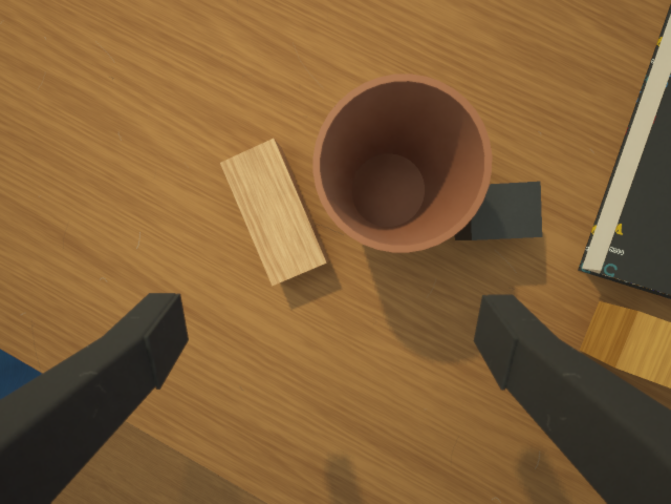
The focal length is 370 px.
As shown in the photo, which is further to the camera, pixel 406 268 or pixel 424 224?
pixel 406 268

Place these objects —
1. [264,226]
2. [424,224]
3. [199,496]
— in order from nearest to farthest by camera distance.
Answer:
[424,224]
[264,226]
[199,496]

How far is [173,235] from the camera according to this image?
0.25 metres

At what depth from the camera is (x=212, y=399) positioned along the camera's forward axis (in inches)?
9.93

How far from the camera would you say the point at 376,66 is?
0.782 ft

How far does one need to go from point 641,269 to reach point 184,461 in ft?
4.05

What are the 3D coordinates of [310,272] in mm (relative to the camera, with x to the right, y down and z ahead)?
(-16, 14, 245)

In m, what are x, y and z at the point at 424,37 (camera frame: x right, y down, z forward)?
(0.056, -0.136, 0.236)

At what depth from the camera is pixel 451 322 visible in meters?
0.24

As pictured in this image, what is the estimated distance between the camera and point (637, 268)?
20.8 centimetres

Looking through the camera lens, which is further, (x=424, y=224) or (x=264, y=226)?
(x=264, y=226)

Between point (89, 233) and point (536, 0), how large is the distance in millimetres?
328

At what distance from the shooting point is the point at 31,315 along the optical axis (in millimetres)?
260

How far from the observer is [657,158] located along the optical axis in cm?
20.6

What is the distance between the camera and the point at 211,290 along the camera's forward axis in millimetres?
250

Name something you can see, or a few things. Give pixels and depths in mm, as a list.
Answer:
- cube [630, 342]: 200 mm
- block [506, 213]: 199 mm
- cup [402, 163]: 235 mm

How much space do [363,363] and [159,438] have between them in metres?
0.15

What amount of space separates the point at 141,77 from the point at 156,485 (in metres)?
1.24
